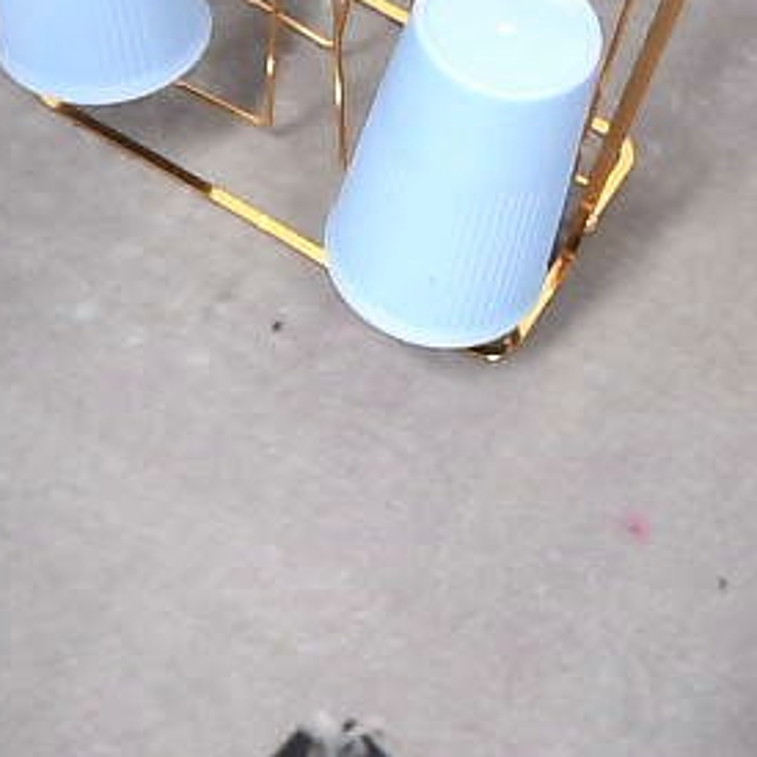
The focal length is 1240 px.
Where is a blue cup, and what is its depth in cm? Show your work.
Pixel: (458, 180)
Endpoints: (370, 119), (572, 186)
Span in pixels = √((572 − 370)² + (186 − 119)²) = 213 px
Real span ≈ 6.7 cm
Depth = focal length × real span ÷ span in pixels = 1240 × 6.7 ÷ 213 = 39.0 cm
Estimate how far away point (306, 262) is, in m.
0.50
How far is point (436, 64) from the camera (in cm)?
35.1
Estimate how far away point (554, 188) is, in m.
0.39
